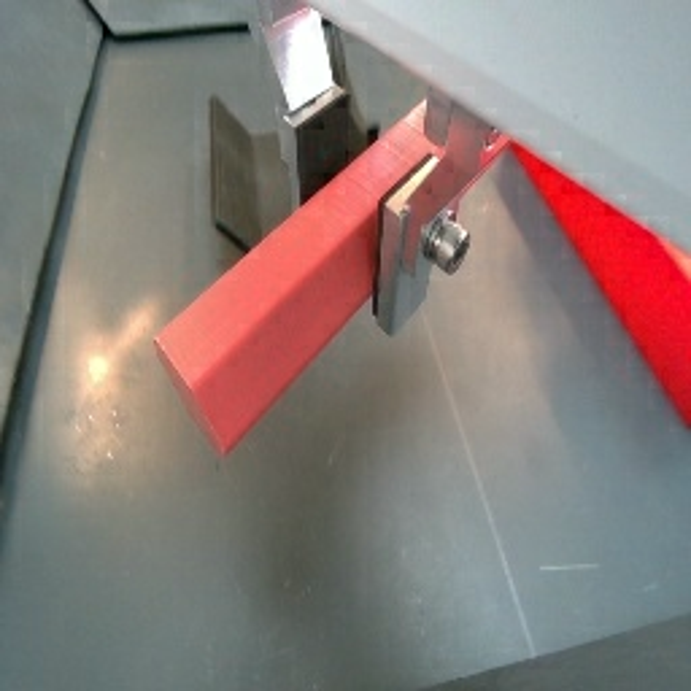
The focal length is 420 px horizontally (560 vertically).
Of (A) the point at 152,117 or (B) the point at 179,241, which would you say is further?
(A) the point at 152,117

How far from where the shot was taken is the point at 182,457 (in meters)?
0.229

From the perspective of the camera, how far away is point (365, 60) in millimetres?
444

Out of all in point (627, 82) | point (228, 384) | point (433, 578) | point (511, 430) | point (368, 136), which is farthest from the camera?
point (368, 136)

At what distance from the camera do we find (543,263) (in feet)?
1.001

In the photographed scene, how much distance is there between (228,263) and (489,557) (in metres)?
0.217

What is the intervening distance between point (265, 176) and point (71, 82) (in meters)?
0.211

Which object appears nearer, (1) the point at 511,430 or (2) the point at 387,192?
(2) the point at 387,192

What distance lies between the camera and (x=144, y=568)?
7.94 inches

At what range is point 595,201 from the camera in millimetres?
288

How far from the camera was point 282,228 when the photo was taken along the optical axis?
13.2 centimetres

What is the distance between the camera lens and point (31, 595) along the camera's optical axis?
0.640 feet

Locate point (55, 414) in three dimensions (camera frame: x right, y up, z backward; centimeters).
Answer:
(-16.3, -3.0, -24.0)

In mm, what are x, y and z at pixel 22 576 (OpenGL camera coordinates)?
(-150, -83, -199)

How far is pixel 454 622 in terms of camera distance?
193 mm

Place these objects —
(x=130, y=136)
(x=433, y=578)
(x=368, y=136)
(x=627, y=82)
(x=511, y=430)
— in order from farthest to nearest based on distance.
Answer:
(x=130, y=136), (x=368, y=136), (x=511, y=430), (x=433, y=578), (x=627, y=82)

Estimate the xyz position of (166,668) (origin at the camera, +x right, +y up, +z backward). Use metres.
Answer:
(-0.075, -0.106, -0.182)

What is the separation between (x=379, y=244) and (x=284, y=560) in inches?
5.12

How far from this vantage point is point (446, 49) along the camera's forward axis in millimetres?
72

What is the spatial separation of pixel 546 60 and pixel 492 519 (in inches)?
7.48

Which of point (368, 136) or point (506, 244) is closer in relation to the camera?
point (368, 136)

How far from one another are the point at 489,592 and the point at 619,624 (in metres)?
0.059

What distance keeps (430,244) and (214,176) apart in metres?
0.207
